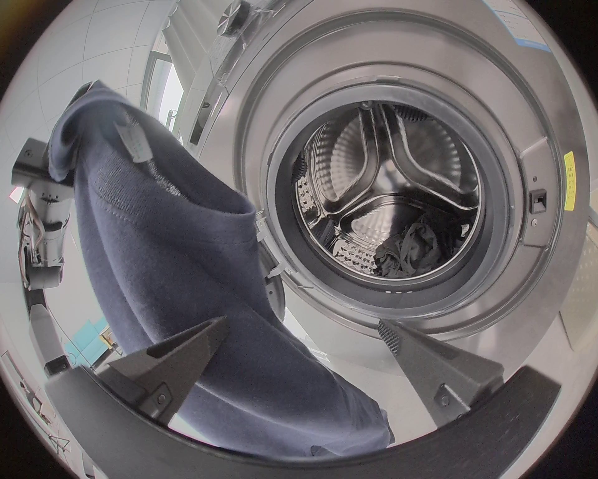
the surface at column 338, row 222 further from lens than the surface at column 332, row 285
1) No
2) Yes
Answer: 2
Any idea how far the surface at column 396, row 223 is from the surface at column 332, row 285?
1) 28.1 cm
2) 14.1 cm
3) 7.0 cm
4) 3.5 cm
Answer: 1
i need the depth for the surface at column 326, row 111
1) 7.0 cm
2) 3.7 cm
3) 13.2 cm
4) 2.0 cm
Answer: 3
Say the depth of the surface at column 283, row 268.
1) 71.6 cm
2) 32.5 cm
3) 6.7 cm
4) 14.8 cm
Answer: 2
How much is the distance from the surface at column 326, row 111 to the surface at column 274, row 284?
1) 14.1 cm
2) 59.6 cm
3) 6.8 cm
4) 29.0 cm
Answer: 4
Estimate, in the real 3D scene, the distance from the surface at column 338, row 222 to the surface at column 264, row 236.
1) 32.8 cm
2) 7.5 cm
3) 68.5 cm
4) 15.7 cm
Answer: 1
